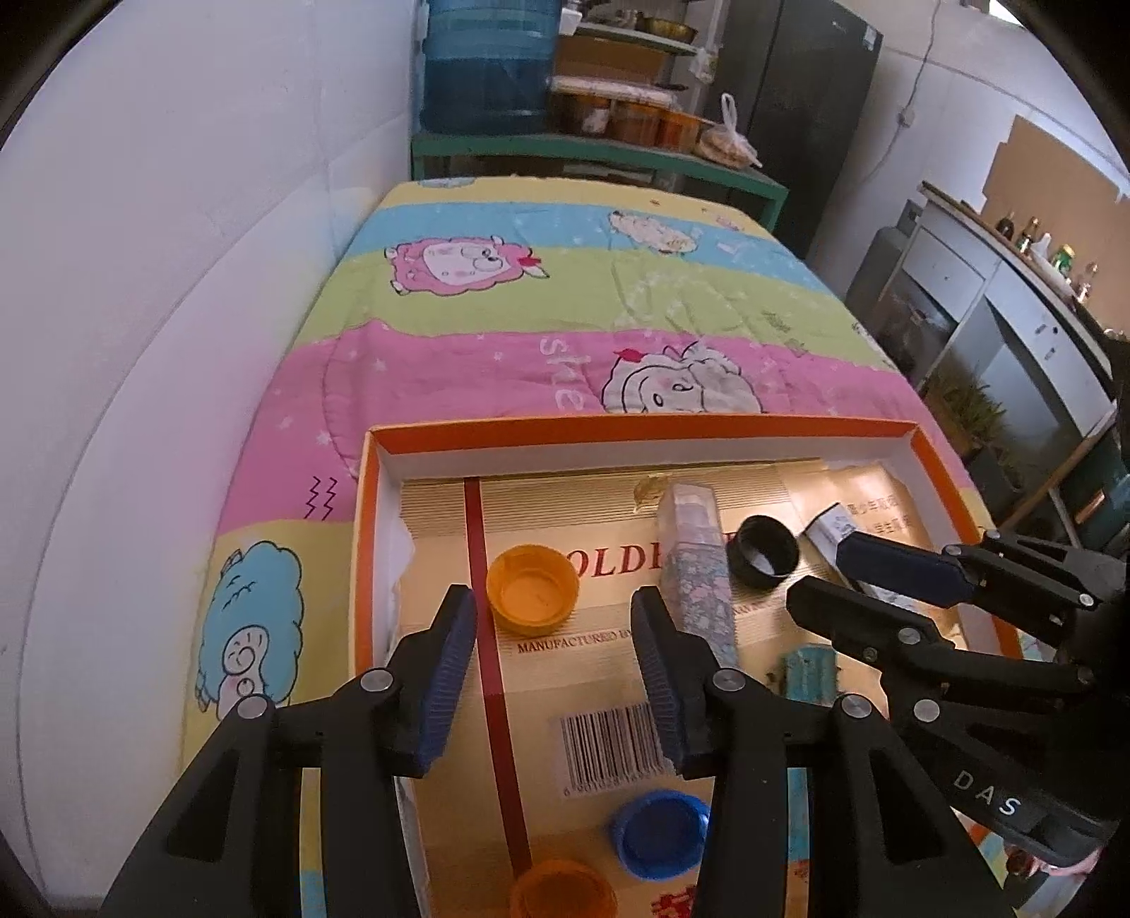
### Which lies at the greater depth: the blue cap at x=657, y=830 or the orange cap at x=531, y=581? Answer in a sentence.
For the blue cap at x=657, y=830 versus the orange cap at x=531, y=581, the deeper object is the orange cap.

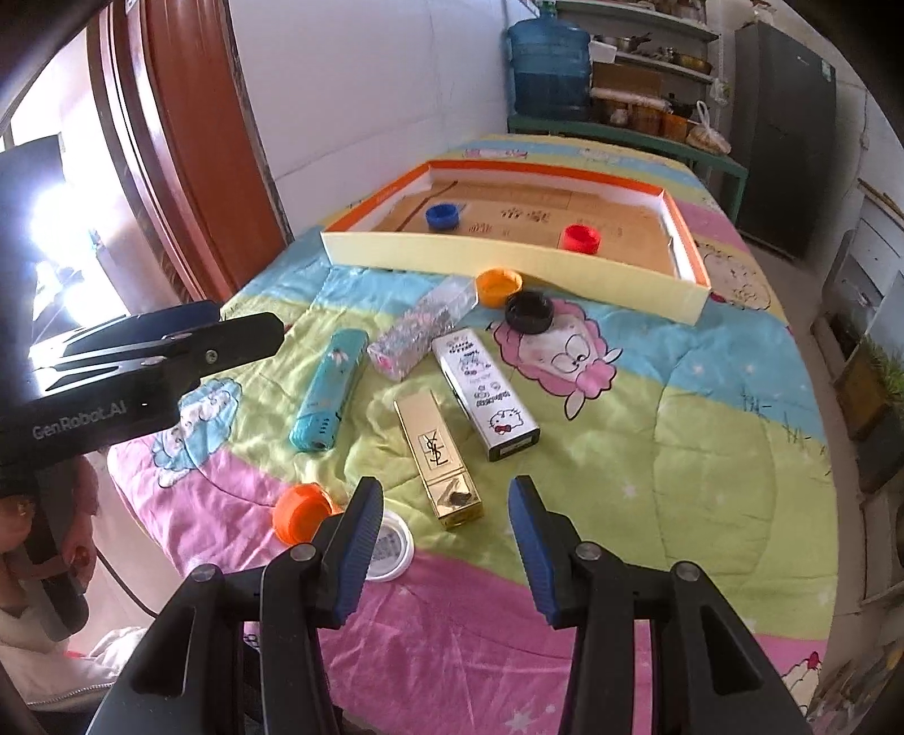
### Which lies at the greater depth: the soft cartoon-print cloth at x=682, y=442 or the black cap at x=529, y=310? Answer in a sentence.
For the soft cartoon-print cloth at x=682, y=442 versus the black cap at x=529, y=310, the deeper object is the black cap.

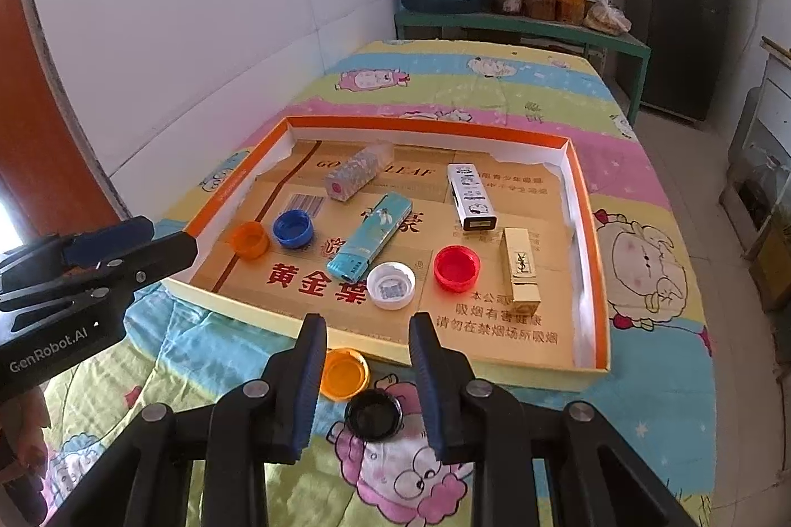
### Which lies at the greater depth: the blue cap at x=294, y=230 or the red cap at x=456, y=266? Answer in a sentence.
For the blue cap at x=294, y=230 versus the red cap at x=456, y=266, the deeper object is the blue cap.

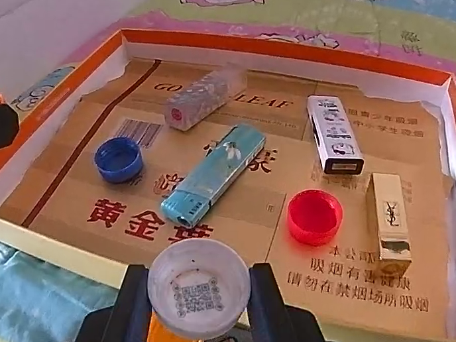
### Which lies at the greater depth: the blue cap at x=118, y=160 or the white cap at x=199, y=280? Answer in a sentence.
For the blue cap at x=118, y=160 versus the white cap at x=199, y=280, the deeper object is the blue cap.

